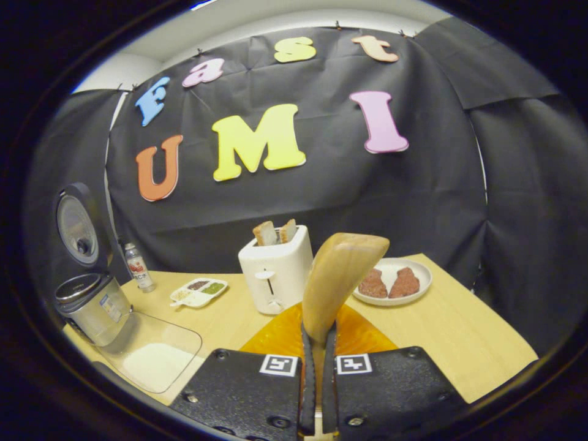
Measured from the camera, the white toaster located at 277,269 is 35 centimetres away.
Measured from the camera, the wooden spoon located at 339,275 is 8 centimetres away.
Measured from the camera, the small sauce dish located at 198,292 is 48 centimetres away.
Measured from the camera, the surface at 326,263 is 8 centimetres away.
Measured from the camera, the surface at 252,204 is 70 centimetres away.
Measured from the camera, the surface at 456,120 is 51 centimetres away.
